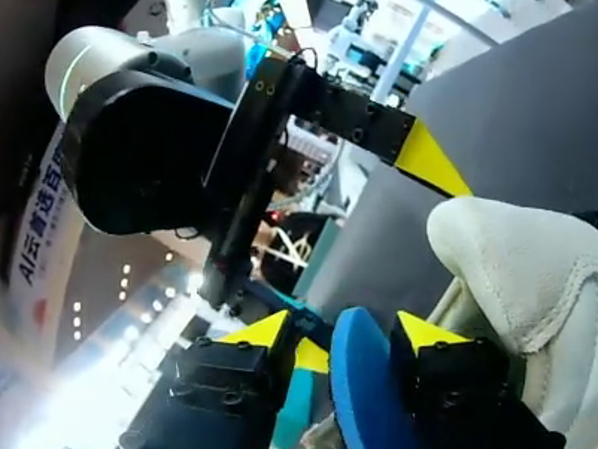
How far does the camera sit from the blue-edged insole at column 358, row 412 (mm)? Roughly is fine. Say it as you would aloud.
Sixty-seven millimetres.
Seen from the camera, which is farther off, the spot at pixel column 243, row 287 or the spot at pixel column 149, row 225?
The spot at pixel column 243, row 287.
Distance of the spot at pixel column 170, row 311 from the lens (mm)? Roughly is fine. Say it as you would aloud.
Five thousand seven hundred forty-eight millimetres.
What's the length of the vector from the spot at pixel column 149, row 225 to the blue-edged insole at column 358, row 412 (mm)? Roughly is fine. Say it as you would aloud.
One hundred fifteen millimetres.
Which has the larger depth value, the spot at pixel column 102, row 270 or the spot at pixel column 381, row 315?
The spot at pixel column 102, row 270.
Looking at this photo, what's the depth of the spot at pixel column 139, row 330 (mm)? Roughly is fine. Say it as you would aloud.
Five thousand five hundred thirty-one millimetres.
